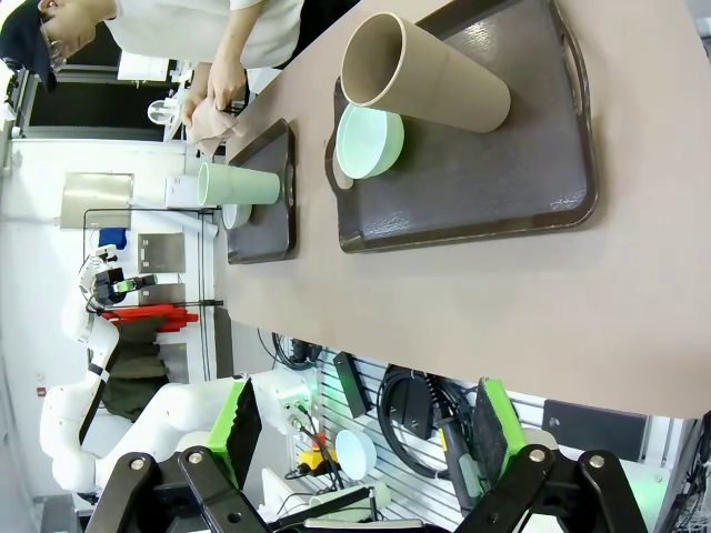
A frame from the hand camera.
hey which is further back, the spot at pixel (151, 302) or the spot at pixel (677, 361) the spot at pixel (151, 302)
What's the z-distance of the spot at pixel (433, 459) from the camera? 68.2 centimeters
Which sits further from the lens, the spot at pixel (652, 325) or the spot at pixel (79, 333)? the spot at pixel (79, 333)
Depth reading at the spot at pixel (652, 303)? 27.2 centimeters
How far does the camera sit from the spot at pixel (127, 309)? 348.0 centimeters
Not the pixel distance, the real one: how far is the spot at pixel (79, 333) from the spot at pixel (677, 361)? 115.6 centimeters
